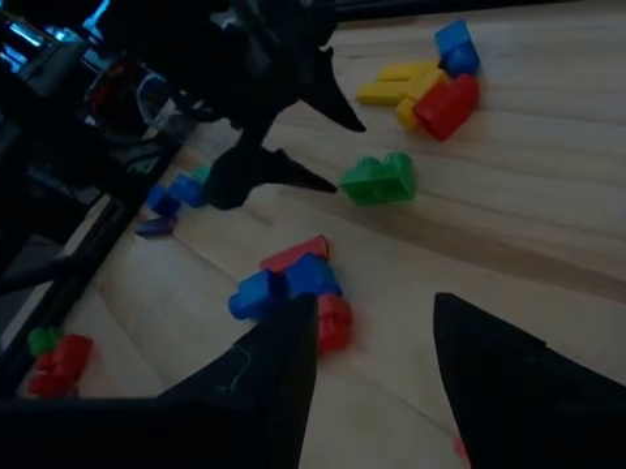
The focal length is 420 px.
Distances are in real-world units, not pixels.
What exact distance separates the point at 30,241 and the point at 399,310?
96.0cm

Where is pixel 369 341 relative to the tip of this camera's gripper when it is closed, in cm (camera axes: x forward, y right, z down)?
(23.8, 3.0, 6.9)

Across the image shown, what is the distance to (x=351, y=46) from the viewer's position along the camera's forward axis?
22.45 inches

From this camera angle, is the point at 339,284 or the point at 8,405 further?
the point at 339,284

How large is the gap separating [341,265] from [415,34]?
0.302 metres

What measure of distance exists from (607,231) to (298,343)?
0.285m

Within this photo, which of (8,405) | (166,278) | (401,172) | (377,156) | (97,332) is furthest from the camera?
(97,332)

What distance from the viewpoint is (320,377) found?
1.181 feet

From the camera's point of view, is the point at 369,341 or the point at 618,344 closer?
the point at 618,344

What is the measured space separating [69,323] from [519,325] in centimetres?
65.9

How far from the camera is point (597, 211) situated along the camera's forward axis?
28.5 cm

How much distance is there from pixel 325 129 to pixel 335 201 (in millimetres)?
116

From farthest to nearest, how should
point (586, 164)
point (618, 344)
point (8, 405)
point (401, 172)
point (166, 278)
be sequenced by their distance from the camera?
1. point (166, 278)
2. point (401, 172)
3. point (586, 164)
4. point (618, 344)
5. point (8, 405)

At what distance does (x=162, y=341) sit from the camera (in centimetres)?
51.4

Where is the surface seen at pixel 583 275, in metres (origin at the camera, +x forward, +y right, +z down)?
(0.272, 0.181, 0.028)

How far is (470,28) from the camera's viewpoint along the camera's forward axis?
44.9 centimetres

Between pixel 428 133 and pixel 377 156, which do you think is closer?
pixel 428 133

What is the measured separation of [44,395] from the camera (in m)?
0.578

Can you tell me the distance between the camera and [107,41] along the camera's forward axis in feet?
0.991

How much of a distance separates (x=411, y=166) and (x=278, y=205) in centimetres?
18.1

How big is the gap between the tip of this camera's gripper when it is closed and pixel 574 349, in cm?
21.6

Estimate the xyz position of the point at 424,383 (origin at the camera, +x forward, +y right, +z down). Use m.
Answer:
(0.304, 0.082, 0.109)

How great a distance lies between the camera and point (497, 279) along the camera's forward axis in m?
0.307

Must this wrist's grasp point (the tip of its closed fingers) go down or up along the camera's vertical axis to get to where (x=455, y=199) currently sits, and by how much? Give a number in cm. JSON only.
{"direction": "up", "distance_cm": 4.9}

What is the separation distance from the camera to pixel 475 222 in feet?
1.112

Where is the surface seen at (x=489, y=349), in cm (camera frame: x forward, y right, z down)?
(7.3, 3.1, 2.0)

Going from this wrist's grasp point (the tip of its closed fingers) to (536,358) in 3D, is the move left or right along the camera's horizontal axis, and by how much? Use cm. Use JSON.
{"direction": "right", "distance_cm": 2.0}
